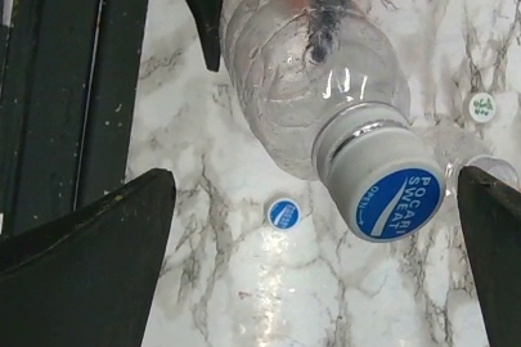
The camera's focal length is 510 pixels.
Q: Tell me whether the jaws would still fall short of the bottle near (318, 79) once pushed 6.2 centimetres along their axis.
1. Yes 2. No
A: 2
